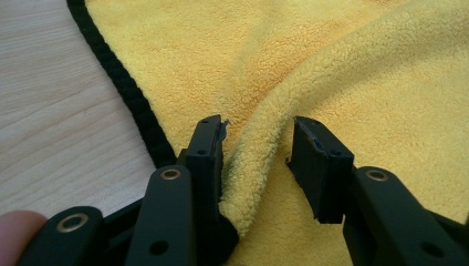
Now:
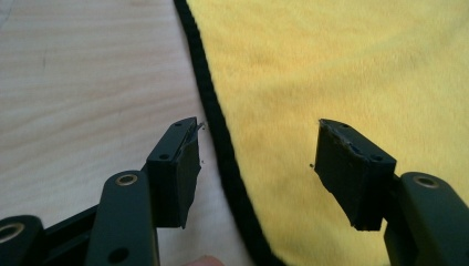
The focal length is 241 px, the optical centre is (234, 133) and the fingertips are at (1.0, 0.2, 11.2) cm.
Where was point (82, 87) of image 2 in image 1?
[41, 90]
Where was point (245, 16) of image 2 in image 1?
out of view
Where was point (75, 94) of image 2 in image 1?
[35, 99]
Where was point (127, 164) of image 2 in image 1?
[99, 166]
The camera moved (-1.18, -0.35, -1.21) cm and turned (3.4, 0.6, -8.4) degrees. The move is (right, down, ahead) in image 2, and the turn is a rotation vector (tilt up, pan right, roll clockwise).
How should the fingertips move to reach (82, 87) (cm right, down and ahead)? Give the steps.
In image 1: (41, 90)
Lens distortion: small
With the camera's turn undone = (41, 90) rotated by (-3.4, -0.6, 8.4) degrees = (47, 77)
Disparity in x = 47 − 82 = -35 px
Pixels from centre = 47 − 234 = -187 px
Depth = (focal length × move right − pixels from centre × move ahead) ÷ disparity = (241 × (-1.18) − (-187) × (-1.21)) ÷ (-35) = (-284.38 − 226.27) ÷ (-35) = -510.65 ÷ (-35) = 14.6 cm
Right of the camera = (x − centre x) × depth ÷ focal length = (82 − 234) × 14.6 ÷ 241 = -9.2 cm
Down from the camera = (y − centre y) × depth ÷ focal length = (87 − 133) × 14.6 ÷ 241 = -2.8 cm
From the fingertips = (right, down, depth) − fingertips = (-9.2, -2.8, 14.6) − (1.0, 0.2, 11.2) = (-10.2, -3.0, 3.4) cm
Between the fingers? no
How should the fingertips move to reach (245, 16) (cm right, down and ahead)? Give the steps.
In image 1: out of view, so can't triangulate
Depth ≈ 19.8 cm
Right of the camera = (x − centre x) × depth ÷ focal length = (245 − 234) × 19.8 ÷ 241 = 0.9 cm
Down from the camera = (y − centre y) × depth ÷ focal length = (16 − 133) × 19.8 ÷ 241 = -9.6 cm
From the fingertips = (right, down, depth) − fingertips = (0.9, -9.6, 19.8) − (1.0, 0.2, 11.2) = (-0.1, -9.8, 8.6) cm
Between the fingers? no
